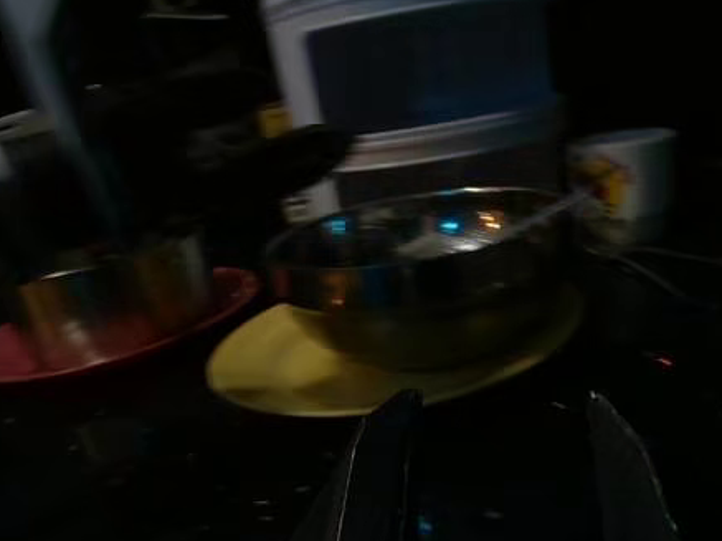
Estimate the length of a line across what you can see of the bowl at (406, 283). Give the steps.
Real span ≈ 13.7 cm
Endpoints: (289, 302), (562, 260)
Apparent span = √((562 - 289)² + (302 - 260)²) = 276 px
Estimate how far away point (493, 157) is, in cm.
47.8
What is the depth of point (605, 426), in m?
0.10
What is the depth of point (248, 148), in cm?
27.5
